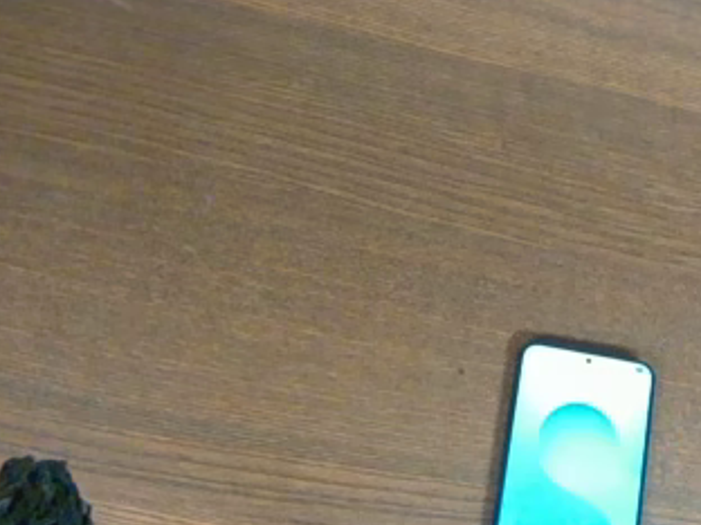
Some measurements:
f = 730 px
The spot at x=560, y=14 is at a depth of 43.6 centimetres.
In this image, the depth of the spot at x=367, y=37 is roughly 43.1 centimetres.
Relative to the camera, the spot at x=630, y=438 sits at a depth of 37.7 centimetres.
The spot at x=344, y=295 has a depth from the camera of 40.0 centimetres.
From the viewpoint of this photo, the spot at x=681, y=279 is 40.3 centimetres away.
